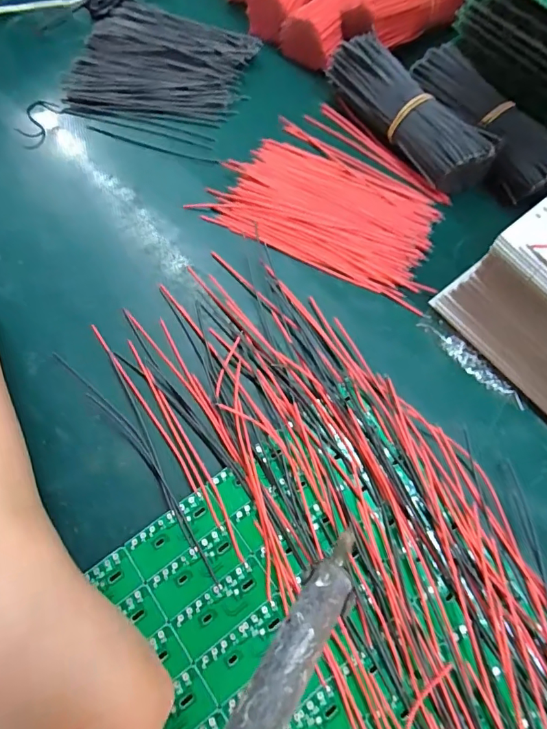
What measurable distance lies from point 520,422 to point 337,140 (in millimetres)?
221

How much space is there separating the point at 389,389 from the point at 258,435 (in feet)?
0.248

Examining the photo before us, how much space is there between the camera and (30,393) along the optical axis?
24.1 centimetres

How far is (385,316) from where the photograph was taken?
0.272 metres

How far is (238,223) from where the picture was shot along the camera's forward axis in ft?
0.936

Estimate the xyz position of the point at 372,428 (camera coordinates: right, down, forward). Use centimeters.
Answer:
(5.2, 3.4, 24.1)

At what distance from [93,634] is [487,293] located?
0.235 m

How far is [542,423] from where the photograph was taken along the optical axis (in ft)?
0.830

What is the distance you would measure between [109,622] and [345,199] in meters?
0.263

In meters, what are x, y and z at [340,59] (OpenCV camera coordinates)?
(0.045, -0.208, 0.306)

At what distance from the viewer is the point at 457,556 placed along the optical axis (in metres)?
0.216

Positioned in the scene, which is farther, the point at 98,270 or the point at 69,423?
the point at 98,270

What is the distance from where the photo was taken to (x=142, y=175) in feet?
0.983

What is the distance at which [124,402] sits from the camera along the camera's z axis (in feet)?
0.796

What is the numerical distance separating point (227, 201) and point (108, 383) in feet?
0.459

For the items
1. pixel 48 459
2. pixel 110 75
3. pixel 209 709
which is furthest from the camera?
pixel 110 75

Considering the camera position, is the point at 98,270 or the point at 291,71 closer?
the point at 98,270

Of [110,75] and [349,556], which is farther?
[110,75]

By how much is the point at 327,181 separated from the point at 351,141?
0.151 feet

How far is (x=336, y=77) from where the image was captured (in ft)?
1.053

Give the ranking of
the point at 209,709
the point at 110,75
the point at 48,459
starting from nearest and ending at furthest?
the point at 209,709 < the point at 48,459 < the point at 110,75

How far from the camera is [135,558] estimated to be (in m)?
0.211

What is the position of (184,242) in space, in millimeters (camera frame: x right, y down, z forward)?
(-58, -78, 281)
